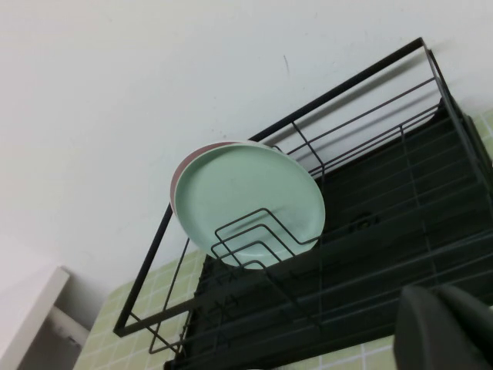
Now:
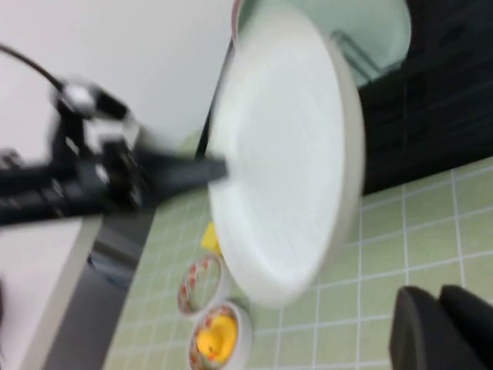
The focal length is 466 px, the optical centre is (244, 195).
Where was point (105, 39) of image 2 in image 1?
[48, 189]
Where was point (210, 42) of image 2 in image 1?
[150, 200]
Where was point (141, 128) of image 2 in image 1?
[71, 275]
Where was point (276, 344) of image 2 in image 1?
out of view
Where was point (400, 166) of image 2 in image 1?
[317, 336]
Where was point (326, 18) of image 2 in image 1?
[254, 196]
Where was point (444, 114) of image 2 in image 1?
[353, 290]
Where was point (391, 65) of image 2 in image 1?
[310, 239]
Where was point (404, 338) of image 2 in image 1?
on the gripper
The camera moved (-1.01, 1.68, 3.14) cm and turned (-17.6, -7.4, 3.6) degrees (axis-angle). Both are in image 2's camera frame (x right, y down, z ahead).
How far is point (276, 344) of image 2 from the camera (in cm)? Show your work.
In image 1: out of view, so can't triangulate
Estimated depth ≈ 49.0 cm
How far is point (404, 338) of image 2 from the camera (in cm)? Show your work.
In image 1: it moves with the camera, so can't triangulate
Estimated depth ≈ 10.5 cm
